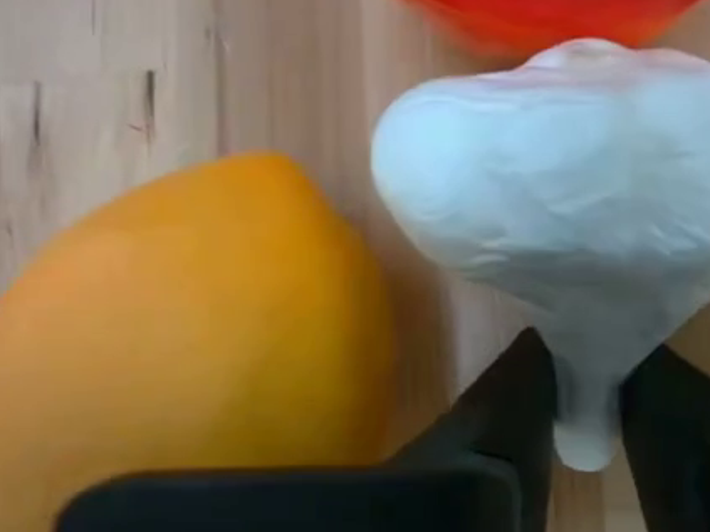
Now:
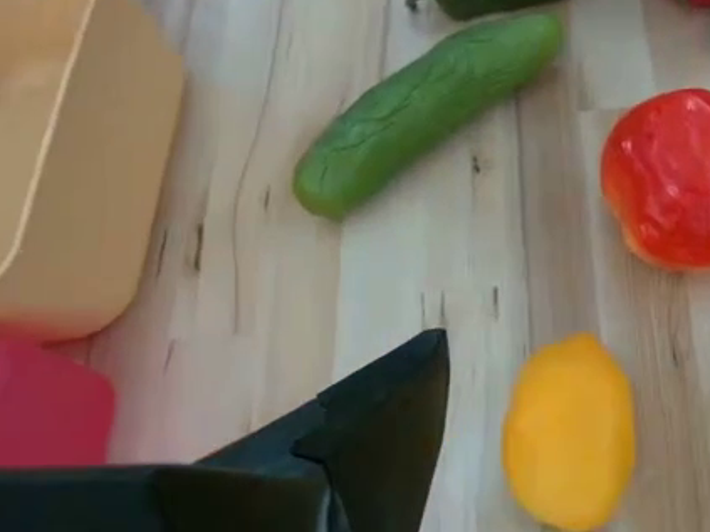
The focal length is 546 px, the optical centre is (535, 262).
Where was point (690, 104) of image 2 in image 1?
out of view
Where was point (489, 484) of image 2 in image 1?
hidden
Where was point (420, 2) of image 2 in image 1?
out of view
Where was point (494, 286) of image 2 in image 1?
[147, 69]
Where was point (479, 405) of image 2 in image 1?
hidden
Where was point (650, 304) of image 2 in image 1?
hidden
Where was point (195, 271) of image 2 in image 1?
out of view
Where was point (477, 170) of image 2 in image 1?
out of view
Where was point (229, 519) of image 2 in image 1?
on the gripper
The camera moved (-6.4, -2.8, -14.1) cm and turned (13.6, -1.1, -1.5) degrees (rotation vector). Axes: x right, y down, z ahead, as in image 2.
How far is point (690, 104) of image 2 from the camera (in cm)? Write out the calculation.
In image 1: out of view, so can't triangulate
Depth by eye: about 23.1 cm
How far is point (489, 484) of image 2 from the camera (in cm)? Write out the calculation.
In image 1: hidden, so can't triangulate
Depth by eye: about 24.1 cm
